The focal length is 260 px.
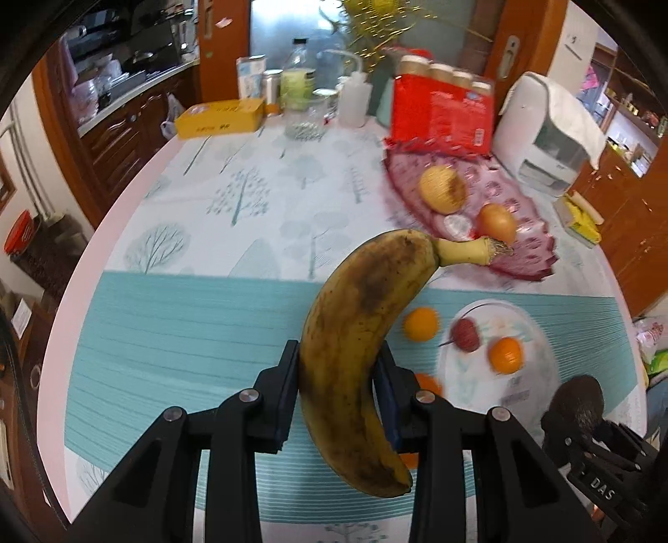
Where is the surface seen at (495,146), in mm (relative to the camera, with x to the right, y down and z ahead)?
(438, -366, 516)

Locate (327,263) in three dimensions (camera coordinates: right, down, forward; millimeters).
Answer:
(-6, -21, 275)

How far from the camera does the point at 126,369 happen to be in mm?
181

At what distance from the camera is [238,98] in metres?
0.488

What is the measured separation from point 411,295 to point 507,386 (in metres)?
0.220

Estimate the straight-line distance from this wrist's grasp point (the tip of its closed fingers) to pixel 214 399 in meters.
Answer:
0.130

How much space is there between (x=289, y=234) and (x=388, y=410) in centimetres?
24.6

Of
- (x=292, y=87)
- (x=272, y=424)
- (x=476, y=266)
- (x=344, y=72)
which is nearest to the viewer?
(x=272, y=424)

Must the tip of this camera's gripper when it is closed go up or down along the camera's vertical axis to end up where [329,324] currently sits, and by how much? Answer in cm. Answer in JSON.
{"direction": "up", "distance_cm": 1.9}

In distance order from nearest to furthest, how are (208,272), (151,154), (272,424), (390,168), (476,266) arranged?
1. (272,424)
2. (208,272)
3. (390,168)
4. (476,266)
5. (151,154)

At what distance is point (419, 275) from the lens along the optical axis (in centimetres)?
10.4

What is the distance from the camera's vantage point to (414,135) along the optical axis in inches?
16.30

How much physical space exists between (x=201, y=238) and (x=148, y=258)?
74 mm

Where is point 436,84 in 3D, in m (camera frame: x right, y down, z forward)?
(0.200, -0.380, 0.350)

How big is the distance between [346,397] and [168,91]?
6.401ft

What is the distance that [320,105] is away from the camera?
376mm

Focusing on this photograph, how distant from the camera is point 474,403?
205 mm

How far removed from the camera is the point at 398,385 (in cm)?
8.3

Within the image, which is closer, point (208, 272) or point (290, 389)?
point (290, 389)

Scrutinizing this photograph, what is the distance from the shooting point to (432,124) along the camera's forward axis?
40.3 centimetres

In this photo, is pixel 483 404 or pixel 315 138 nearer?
pixel 483 404

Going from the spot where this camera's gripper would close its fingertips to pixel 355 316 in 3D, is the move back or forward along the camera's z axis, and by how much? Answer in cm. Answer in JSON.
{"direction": "back", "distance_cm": 3.3}

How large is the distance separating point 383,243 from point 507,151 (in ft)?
2.092

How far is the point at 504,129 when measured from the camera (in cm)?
45.4

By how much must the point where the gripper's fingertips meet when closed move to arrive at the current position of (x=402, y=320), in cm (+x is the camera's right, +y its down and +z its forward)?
(7.0, 0.2, 11.7)

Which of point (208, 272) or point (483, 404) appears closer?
point (483, 404)

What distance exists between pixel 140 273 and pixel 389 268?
283 millimetres
